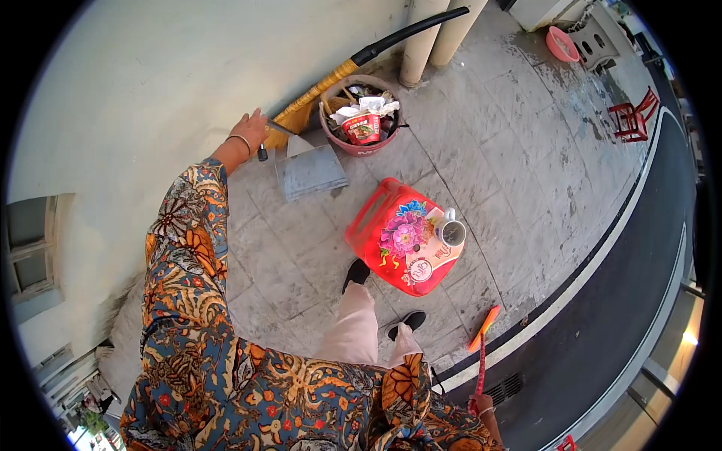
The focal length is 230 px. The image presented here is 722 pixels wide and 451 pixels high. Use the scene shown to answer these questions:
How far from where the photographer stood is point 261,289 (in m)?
1.257

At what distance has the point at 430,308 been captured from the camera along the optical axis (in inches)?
50.04

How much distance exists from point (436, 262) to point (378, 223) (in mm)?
227

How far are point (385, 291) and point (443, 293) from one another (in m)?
0.346

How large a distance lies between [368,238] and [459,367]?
1.393 m

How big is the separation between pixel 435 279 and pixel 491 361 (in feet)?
4.295

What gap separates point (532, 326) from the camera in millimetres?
1364

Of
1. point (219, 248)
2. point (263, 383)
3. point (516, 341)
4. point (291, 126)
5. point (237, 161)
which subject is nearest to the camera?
point (263, 383)

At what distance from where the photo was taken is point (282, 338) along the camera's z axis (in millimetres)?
1323

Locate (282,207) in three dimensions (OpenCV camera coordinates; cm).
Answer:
(-40.7, -14.9, 116.4)

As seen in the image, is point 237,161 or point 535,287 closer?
point 237,161

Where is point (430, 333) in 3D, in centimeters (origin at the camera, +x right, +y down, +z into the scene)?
(43.4, 60.2, 128.4)

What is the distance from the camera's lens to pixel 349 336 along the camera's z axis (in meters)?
0.596

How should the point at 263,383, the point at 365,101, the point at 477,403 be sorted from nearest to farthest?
the point at 263,383
the point at 477,403
the point at 365,101

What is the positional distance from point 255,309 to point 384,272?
97.2cm

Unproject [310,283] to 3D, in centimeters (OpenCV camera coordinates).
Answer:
(-27.3, 26.1, 123.3)

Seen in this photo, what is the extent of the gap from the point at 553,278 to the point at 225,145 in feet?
6.441

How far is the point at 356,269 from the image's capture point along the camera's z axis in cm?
120.5

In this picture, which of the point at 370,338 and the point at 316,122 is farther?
the point at 316,122

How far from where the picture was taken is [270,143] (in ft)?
2.986

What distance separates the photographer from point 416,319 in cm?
122.3

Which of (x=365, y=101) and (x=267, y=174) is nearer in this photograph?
(x=365, y=101)

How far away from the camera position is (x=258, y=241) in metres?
1.216
